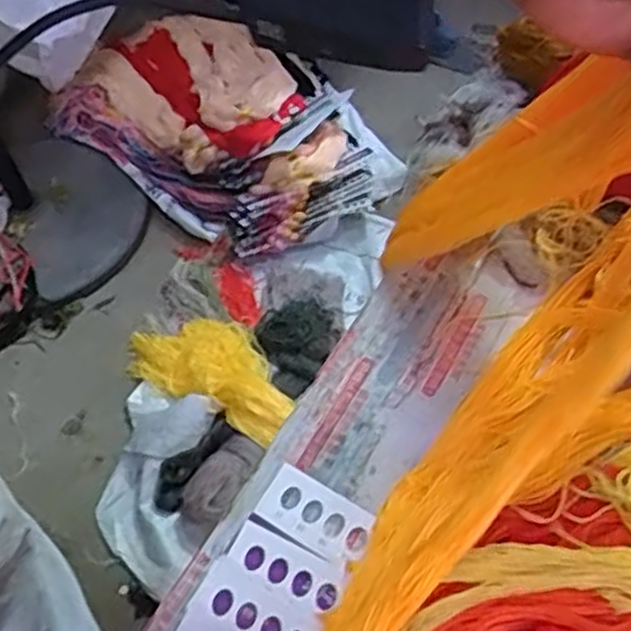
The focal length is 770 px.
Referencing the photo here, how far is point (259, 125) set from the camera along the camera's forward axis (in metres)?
1.24

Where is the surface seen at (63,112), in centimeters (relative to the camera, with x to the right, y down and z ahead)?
(-48.1, -38.9, 145.2)

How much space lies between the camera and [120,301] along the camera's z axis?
1.27 metres

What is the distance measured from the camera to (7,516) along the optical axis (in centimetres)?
64.0

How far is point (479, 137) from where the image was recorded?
1.572 ft

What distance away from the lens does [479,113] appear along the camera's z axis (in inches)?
19.11

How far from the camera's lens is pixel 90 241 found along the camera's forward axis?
1.32 metres

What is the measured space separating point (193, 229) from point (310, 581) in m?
0.98

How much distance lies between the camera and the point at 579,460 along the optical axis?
15.12 inches

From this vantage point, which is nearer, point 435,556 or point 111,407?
point 435,556

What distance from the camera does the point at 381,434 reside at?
0.43 metres

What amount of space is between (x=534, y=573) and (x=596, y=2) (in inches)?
9.40

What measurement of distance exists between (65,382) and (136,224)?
0.30 meters

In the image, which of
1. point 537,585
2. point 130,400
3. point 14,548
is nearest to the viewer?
point 537,585

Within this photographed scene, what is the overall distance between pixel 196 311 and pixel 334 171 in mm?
313

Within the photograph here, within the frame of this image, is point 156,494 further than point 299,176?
No

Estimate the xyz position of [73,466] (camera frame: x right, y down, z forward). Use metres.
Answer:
(-0.342, 0.211, 1.128)

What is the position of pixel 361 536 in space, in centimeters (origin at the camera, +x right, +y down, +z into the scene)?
(2.3, 10.9, 39.5)

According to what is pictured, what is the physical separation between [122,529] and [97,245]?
1.616 ft

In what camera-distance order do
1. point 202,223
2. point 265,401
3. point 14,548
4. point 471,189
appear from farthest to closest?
point 202,223
point 265,401
point 14,548
point 471,189

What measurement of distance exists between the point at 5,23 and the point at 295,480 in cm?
106.7

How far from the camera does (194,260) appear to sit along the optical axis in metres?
1.28

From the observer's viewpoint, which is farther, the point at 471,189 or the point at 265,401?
the point at 265,401
